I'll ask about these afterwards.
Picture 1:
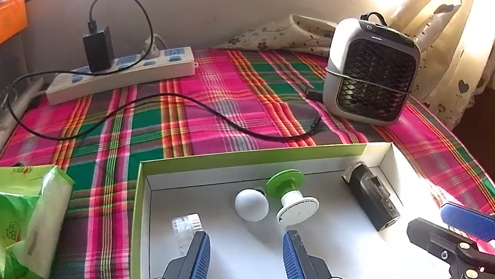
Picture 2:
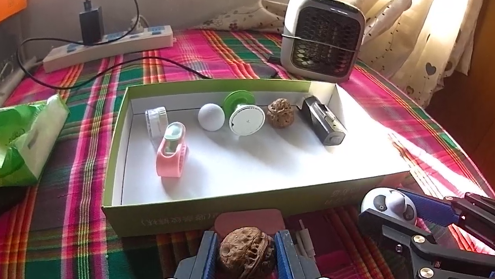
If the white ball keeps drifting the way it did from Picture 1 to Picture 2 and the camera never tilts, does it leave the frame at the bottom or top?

Top

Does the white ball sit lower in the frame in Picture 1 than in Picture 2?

Yes

